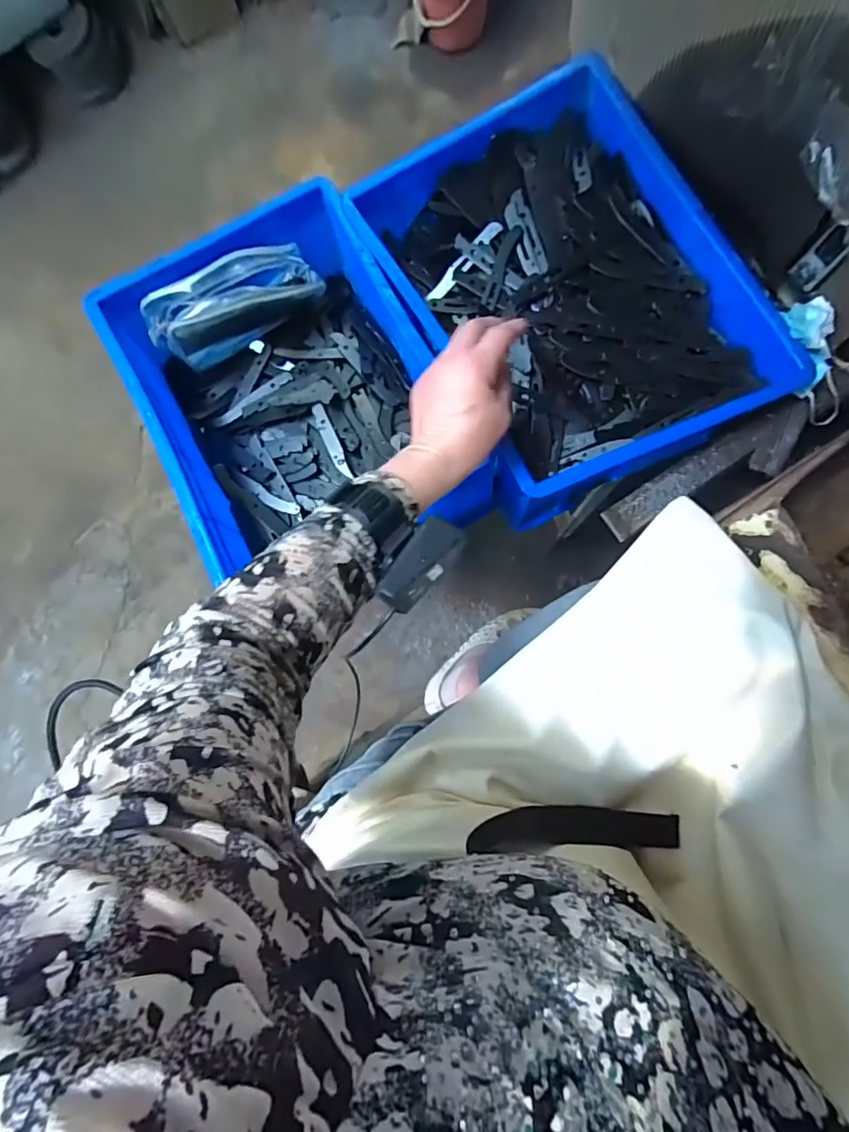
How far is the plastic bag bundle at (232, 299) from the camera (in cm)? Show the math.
Opposite edges: (153, 345), (309, 265)
Real span ≈ 20.3 cm
Span in pixels = sqrt((309 - 153)^2 + (345 - 265)^2) = 175 px
Focal length ≈ 510 px
Distance from the camera = focal length * real span / span in pixels = 510 * 20.3 / 175 = 59.2 cm
